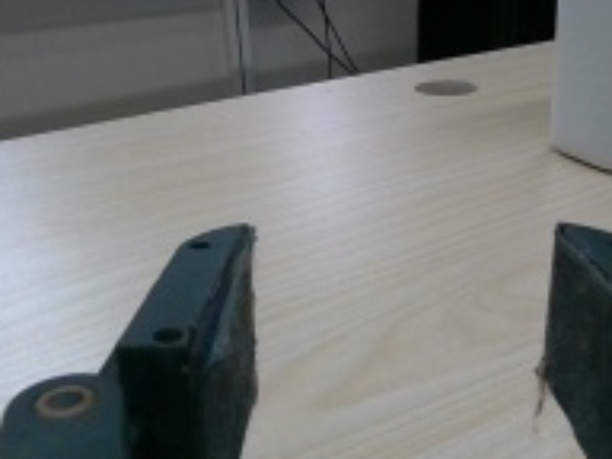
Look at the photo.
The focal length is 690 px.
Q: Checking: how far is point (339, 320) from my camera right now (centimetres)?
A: 24.4
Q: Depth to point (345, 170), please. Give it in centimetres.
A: 37.9
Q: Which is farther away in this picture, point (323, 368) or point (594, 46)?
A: point (594, 46)
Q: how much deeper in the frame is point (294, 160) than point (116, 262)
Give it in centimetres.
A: 10.1
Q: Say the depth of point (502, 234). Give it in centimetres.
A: 29.7
